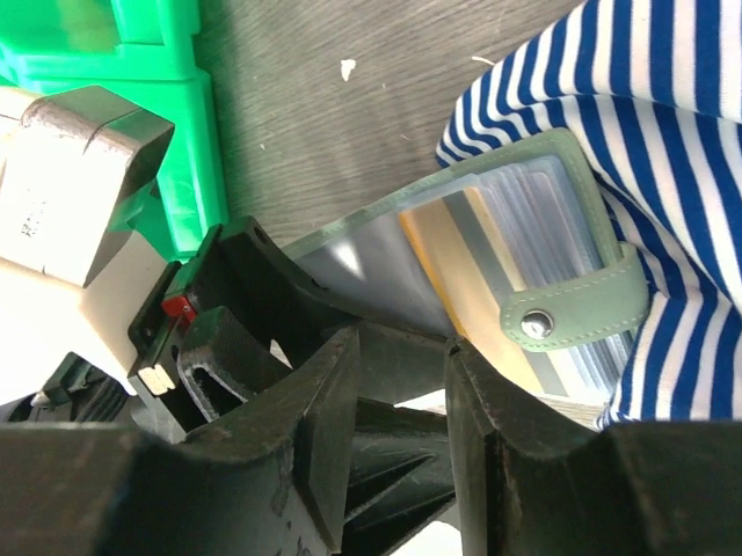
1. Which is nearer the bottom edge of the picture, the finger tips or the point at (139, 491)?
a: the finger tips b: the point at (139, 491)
b: the point at (139, 491)
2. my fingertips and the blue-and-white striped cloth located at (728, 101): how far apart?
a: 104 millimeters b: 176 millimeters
a: 104 millimeters
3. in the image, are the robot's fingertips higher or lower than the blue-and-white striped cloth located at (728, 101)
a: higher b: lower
b: lower
